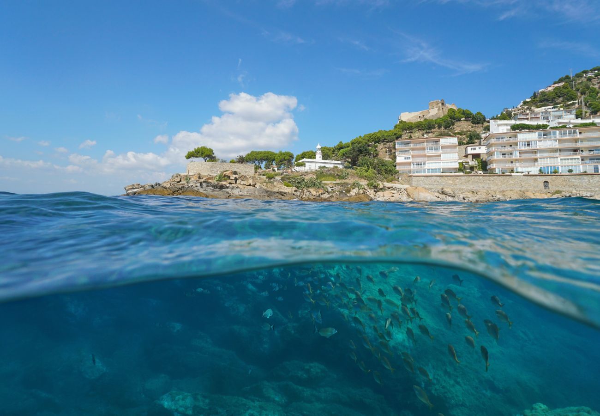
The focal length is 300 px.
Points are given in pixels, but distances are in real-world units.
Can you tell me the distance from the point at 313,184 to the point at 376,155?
3671 cm

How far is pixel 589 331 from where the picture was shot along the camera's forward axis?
5.91 metres

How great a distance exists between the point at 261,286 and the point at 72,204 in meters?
6.16

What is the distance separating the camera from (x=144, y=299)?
7141 mm

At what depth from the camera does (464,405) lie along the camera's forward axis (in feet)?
19.2

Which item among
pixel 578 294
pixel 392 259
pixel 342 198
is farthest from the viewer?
pixel 342 198

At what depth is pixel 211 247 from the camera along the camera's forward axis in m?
6.77

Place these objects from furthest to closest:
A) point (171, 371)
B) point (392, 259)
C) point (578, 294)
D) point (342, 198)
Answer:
point (342, 198), point (392, 259), point (171, 371), point (578, 294)

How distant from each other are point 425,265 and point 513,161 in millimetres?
67645

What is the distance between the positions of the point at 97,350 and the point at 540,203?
15070mm

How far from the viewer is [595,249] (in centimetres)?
580

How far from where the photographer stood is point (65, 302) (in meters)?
6.21

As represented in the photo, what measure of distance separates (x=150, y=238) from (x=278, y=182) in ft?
144

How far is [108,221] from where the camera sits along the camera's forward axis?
758 centimetres

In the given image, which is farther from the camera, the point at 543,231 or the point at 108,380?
the point at 543,231

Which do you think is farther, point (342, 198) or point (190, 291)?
point (342, 198)

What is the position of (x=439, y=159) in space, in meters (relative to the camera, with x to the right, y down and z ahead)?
(30.40, -10.60, 66.19)

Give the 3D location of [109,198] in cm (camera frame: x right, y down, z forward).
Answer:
(-662, -33, 1055)

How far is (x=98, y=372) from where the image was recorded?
5500mm

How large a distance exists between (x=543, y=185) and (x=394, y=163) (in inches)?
1141

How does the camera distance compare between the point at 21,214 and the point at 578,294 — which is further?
the point at 21,214

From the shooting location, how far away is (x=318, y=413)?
5176mm

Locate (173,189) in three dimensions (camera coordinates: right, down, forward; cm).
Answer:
(-1549, -224, 3731)
